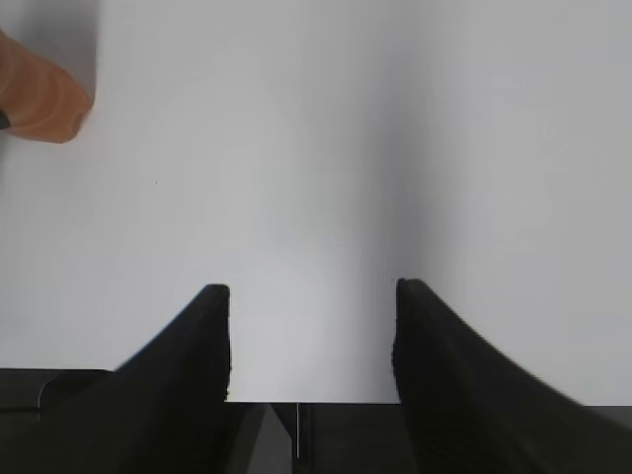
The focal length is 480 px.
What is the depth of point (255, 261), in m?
0.380
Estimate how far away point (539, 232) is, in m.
0.377
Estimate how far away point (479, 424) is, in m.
0.067
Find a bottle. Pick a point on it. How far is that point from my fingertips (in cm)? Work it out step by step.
Where the fingertips would meet: at (313, 320), depth ≈ 12.1 cm
Bottle: at (39, 94), depth ≈ 32.0 cm
Forward = object depth − fingertip depth = 32.0 − 12.1 = 19.9 cm
Right of the fingertips ≈ -18.1 cm
Down from the fingertips ≈ -10.7 cm
Total distance = √(forward² + right² + down²) = √(19.9² + (-18.1)² + (-10.7)²) = 29.0 cm
